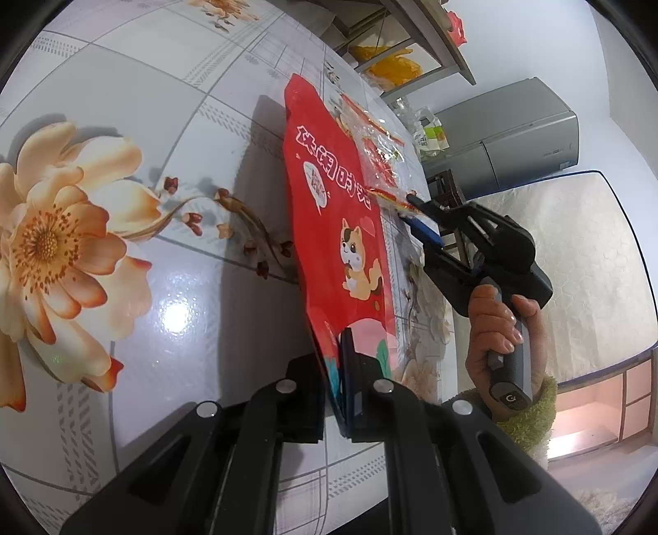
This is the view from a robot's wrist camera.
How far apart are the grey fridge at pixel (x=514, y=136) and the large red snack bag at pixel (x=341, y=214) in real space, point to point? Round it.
190 centimeters
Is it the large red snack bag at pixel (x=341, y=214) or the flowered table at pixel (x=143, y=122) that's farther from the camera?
the large red snack bag
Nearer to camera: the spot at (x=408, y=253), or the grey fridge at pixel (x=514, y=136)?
the spot at (x=408, y=253)
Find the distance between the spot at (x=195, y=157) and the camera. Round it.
10 centimeters
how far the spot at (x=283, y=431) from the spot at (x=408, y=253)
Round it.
24 centimeters
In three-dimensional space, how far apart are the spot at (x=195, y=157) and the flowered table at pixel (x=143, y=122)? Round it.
3 centimeters
